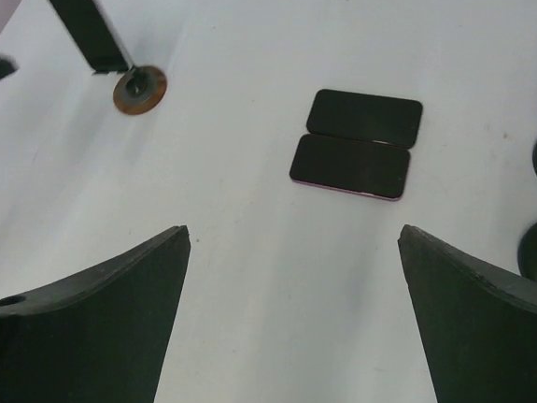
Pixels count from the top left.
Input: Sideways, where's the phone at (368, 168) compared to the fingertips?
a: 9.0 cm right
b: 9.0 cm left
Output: a
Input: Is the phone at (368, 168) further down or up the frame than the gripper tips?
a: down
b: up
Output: b
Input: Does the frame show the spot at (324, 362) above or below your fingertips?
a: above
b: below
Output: b
